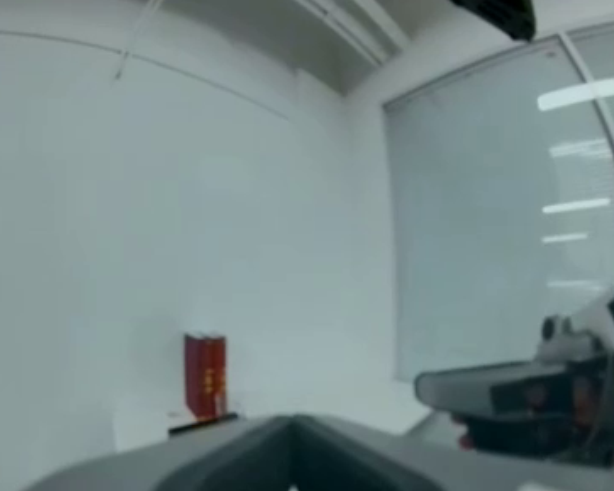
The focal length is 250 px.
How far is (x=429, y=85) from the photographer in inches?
51.69

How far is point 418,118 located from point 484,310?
105.6 cm

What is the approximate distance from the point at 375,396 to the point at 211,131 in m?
1.319

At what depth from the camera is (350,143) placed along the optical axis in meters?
1.679

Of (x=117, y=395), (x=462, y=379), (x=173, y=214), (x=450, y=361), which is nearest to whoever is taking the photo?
(x=462, y=379)

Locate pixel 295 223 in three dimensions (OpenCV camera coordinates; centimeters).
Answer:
(-5.3, -10.8, 125.2)

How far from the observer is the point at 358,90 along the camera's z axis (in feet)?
5.599

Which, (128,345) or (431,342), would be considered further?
(431,342)

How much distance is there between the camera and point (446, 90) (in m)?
1.236

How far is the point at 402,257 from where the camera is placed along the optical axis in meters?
1.287

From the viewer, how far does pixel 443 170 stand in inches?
47.47

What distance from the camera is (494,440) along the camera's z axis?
4.80 inches

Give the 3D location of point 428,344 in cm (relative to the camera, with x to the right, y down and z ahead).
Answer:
(58.2, 44.8, 109.6)

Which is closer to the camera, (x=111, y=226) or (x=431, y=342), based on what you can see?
(x=111, y=226)

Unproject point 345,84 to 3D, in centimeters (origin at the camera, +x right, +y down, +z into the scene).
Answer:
(29.2, -121.2, 181.4)

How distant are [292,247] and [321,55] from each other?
1.596m

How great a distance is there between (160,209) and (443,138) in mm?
1342

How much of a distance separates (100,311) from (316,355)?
0.960m

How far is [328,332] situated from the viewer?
127.5 centimetres

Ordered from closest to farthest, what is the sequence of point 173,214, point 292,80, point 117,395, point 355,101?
point 117,395
point 173,214
point 292,80
point 355,101

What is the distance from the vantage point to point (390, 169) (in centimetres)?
142.8

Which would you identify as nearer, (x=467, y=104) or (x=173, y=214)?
(x=173, y=214)

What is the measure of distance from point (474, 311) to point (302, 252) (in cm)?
82.6
